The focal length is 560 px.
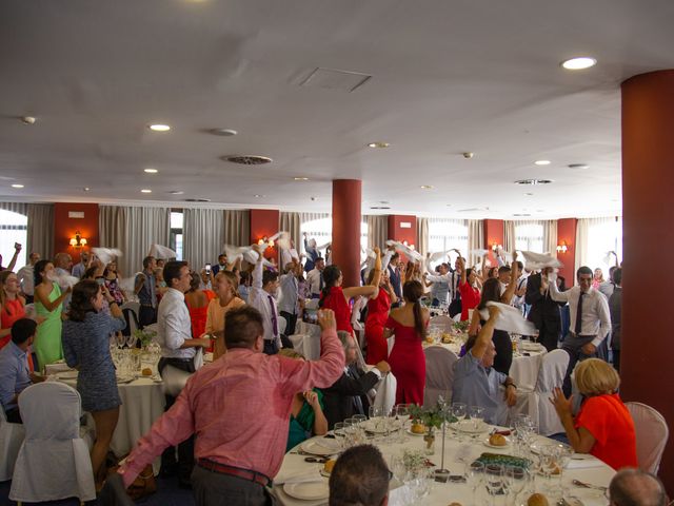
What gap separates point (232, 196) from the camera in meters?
14.5

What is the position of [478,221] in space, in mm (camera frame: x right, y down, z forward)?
(5483, -1203, 21812)

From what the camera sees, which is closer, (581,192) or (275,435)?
(275,435)

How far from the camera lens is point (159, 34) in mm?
3484

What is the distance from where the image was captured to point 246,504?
7.76 feet

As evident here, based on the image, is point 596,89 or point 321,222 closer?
point 596,89

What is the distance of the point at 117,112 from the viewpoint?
5488mm

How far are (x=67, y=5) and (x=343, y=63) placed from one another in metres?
1.79

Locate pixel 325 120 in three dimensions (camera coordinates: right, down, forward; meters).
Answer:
(-0.11, -1.37, 5.83)

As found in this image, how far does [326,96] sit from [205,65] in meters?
1.18

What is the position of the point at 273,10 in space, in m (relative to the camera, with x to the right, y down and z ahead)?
(-0.35, -1.34, 3.12)

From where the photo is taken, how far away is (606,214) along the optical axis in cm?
1931

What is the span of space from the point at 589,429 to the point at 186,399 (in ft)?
6.83

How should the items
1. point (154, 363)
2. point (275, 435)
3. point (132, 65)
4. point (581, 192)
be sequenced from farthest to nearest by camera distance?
point (581, 192) → point (154, 363) → point (132, 65) → point (275, 435)

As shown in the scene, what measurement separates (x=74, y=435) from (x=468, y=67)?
13.0 feet

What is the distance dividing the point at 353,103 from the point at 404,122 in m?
0.94

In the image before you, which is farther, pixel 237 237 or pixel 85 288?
pixel 237 237

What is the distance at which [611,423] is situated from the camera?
296 cm

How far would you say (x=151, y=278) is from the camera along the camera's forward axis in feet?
32.2

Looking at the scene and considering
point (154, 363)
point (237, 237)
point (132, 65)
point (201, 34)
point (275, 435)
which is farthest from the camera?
point (237, 237)

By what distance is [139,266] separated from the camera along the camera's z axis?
16750mm

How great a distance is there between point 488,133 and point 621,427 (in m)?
4.09

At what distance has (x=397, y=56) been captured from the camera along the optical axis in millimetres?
3854
